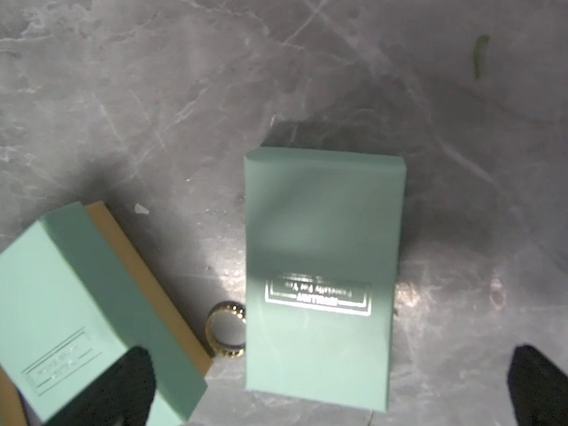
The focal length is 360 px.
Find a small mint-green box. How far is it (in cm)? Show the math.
Position in the image: (56, 307)
Opposite edges: (17, 387), (145, 296)
Size in pixels = √((145 - 17)² + (387 - 296)²) = 157 px
Physical size ≈ 5.3 cm
Depth = focal length · physical size / size in pixels = 360 · 5.3 / 157 = 12.2 cm
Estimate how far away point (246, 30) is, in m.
0.125
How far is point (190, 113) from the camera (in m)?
0.133
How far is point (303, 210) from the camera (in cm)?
11.4
